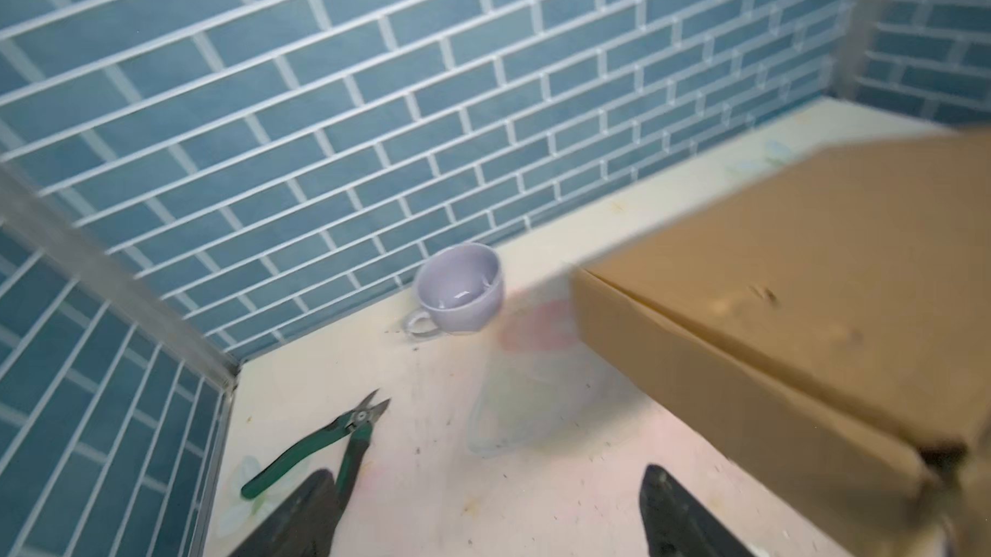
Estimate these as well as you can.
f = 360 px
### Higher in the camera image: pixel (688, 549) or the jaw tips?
the jaw tips

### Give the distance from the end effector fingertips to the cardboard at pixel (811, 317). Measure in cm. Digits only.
15.4

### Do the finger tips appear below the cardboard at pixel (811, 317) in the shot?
yes

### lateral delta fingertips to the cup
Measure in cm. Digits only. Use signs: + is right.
-2.9

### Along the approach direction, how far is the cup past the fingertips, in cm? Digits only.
39.9

